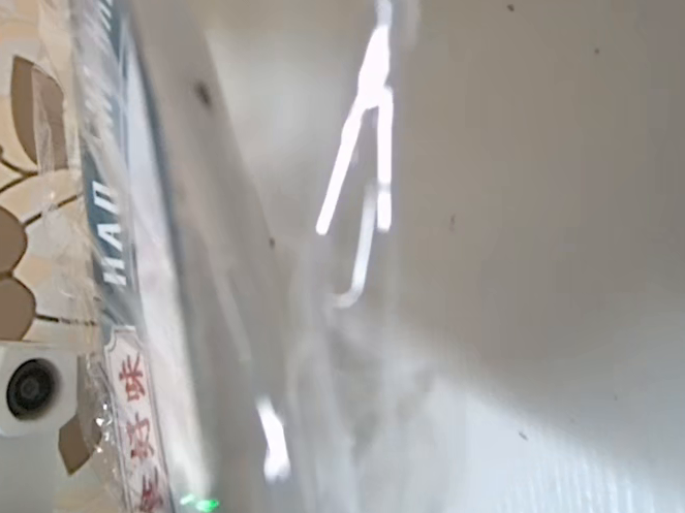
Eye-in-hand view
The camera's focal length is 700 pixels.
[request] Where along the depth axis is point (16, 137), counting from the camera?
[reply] 66.9 cm from the camera.
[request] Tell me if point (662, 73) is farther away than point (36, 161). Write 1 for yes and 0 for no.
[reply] 0
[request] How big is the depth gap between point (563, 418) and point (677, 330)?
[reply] It's 3.0 cm deeper.
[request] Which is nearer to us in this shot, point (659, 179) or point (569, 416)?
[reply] Point (659, 179), by the look of it.
